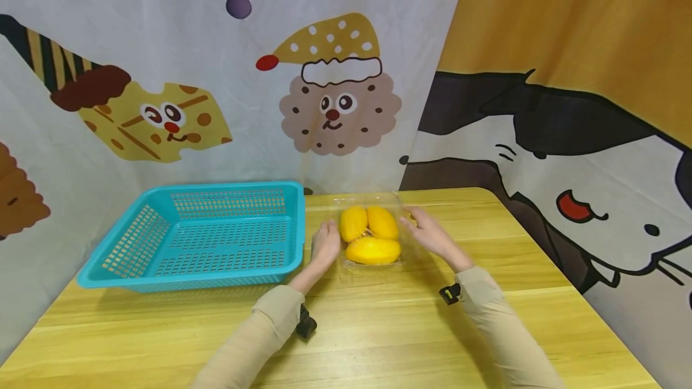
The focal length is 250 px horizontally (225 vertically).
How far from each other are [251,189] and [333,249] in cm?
27.3

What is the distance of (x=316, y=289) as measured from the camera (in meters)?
0.500

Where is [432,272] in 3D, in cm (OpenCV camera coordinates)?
(18.8, 18.3, 54.0)

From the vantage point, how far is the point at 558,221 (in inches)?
22.17

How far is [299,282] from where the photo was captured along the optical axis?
40.3 centimetres

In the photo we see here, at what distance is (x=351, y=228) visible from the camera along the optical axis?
576 millimetres

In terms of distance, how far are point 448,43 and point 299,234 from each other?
474mm

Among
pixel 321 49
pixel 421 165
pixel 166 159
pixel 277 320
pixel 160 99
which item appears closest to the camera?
pixel 277 320

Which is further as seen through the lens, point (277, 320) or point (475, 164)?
point (475, 164)

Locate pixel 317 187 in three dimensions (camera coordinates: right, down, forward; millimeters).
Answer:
(-73, -22, 698)

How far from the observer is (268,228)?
0.612m

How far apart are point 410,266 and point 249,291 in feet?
1.083

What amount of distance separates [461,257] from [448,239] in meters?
0.036

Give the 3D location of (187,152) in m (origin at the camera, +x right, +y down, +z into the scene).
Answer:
(-0.355, -0.106, 0.575)

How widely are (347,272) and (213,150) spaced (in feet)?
1.393

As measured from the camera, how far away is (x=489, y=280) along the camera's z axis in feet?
1.235

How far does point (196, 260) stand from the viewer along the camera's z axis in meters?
0.534

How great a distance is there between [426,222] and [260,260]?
0.354 meters

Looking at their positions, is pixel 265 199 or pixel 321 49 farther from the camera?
pixel 265 199

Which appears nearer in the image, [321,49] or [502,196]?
[321,49]

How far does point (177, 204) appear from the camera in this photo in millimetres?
587

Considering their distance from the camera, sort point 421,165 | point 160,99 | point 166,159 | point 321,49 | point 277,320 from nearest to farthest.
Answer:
point 277,320 → point 321,49 → point 160,99 → point 166,159 → point 421,165

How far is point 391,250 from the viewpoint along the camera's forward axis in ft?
1.740
